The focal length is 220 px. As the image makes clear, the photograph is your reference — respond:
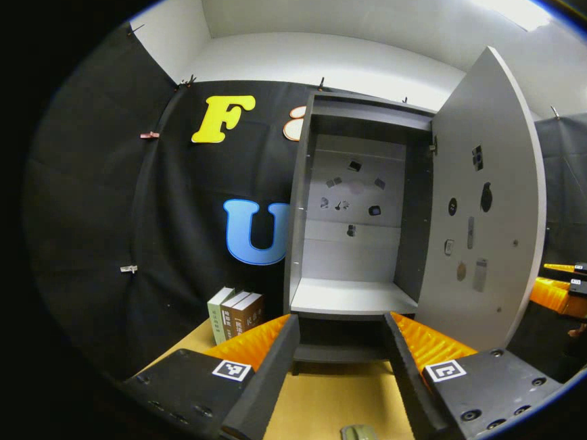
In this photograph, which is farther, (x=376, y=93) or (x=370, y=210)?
(x=376, y=93)

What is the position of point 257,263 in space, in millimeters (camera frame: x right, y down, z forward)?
(-165, 214, 933)

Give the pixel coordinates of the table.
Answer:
(329, 401)

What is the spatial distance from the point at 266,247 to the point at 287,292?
1.469ft

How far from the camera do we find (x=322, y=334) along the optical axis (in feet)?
2.06

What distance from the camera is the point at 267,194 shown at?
3.074 ft

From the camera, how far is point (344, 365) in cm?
56.9

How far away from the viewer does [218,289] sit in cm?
92.8

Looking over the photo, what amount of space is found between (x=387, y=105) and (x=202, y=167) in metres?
0.82

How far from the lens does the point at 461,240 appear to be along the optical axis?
1.102 feet

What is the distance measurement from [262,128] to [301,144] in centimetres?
55.1

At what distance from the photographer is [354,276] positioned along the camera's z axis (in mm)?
770

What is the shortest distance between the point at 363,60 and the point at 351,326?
1.66 meters

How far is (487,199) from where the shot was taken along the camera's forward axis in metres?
0.26

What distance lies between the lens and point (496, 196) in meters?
0.24

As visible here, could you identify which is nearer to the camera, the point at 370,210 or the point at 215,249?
the point at 370,210

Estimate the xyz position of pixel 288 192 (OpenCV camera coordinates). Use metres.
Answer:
(-0.024, -0.136, 0.939)

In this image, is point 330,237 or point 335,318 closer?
point 335,318
